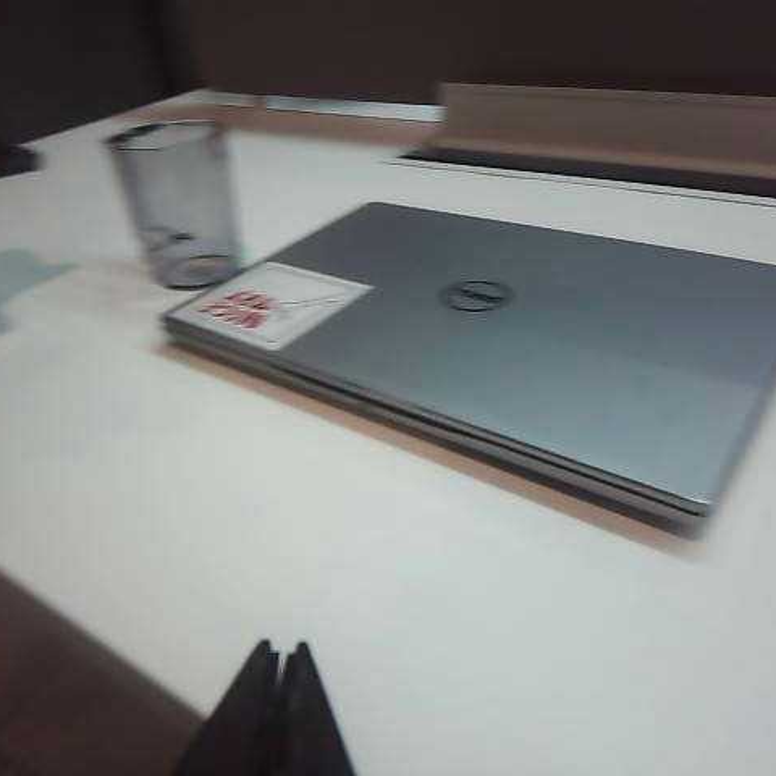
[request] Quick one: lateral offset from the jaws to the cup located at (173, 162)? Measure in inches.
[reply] Roughly 4.6 inches left.
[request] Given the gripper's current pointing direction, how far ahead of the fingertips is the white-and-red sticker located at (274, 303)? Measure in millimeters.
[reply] Approximately 353 millimeters.
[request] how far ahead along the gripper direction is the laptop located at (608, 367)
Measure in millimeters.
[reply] Roughly 252 millimeters.
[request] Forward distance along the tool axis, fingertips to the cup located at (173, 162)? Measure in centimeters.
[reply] Around 42.1 centimeters forward.
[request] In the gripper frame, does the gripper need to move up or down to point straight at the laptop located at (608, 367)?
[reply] Shift down.
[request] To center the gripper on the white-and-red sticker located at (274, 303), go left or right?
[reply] Left.
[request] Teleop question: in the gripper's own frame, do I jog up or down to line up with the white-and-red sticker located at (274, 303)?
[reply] The gripper should go down.
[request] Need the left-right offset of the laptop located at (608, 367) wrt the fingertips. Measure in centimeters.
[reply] It comes to 12.8 centimeters right.
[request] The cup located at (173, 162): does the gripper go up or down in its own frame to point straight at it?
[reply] The gripper should go down.
